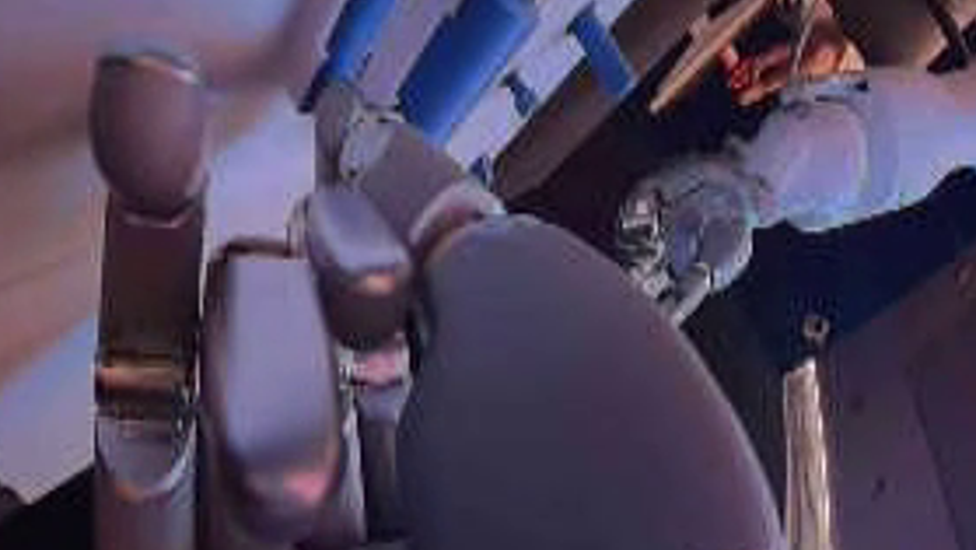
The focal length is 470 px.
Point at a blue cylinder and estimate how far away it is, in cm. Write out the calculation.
Pixel: (494, 19)
Edge pixels: (438, 26), (500, 72)
Apparent size = √((500 − 438)² + (72 − 26)²) = 77 px
True size ≈ 2.3 cm
Distance from the camera = focal length × true size ÷ apparent size = 470 × 2.3 ÷ 77 = 14.0 cm
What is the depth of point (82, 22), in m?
0.075
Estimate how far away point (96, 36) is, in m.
0.080
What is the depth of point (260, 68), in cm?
12.8
